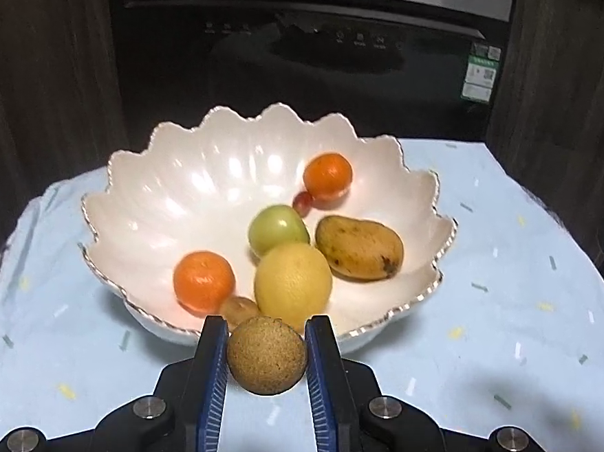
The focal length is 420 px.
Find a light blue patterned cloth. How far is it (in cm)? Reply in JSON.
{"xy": [521, 338], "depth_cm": 28.4}
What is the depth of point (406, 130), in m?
0.59
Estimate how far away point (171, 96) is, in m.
0.65
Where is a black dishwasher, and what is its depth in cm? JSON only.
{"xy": [395, 47], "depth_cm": 51.5}
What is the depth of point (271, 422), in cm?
24.5
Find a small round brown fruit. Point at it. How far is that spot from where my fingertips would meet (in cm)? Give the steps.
Where the fingertips would meet: at (265, 332), depth ≈ 13.1 cm
Small round brown fruit: at (265, 354), depth ≈ 10.7 cm
Ahead = object depth − fingertip depth = 10.7 − 13.1 = -2.4 cm
Right of the fingertips ≈ 0.0 cm
Down from the fingertips ≈ 0.0 cm
Total distance = √(ahead² + right² + down²) = √((-2.4)² + 0.0² + 0.0²) = 2.4 cm
